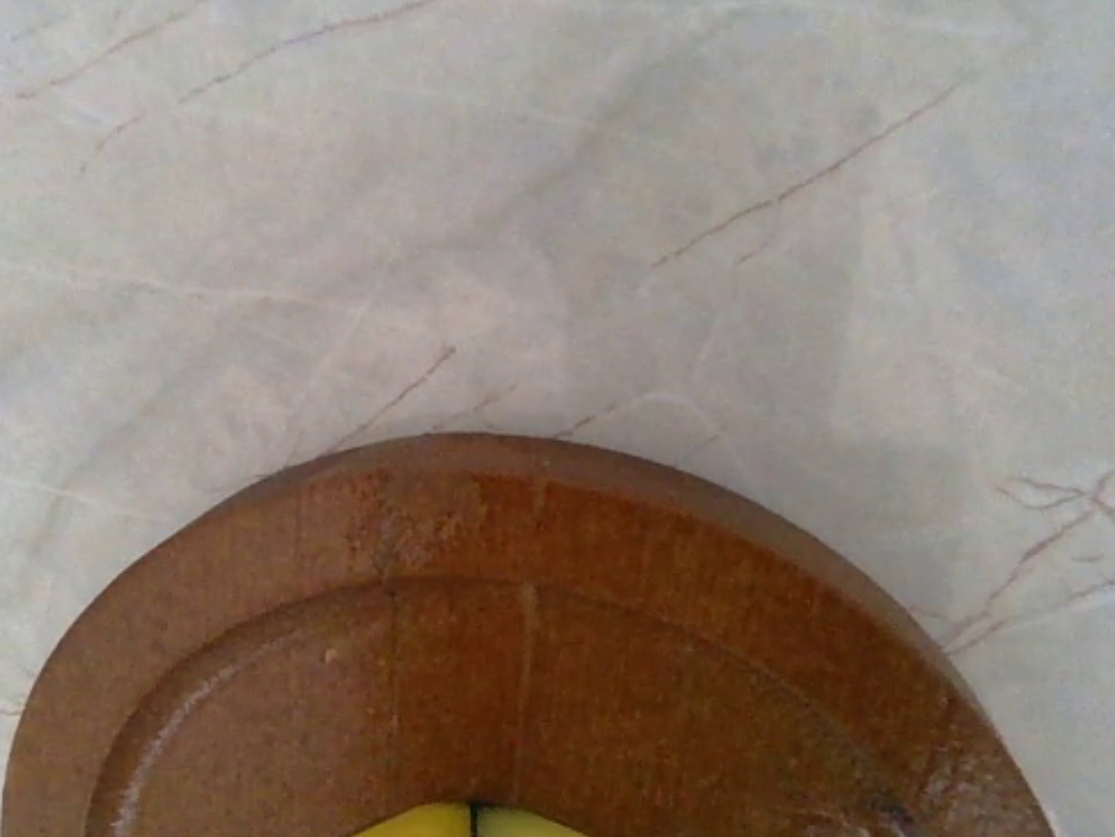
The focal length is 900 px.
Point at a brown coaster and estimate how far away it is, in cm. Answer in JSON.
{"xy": [579, 636], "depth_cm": 7.6}
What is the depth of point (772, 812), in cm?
8.0
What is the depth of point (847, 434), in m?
0.076
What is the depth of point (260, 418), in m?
0.087
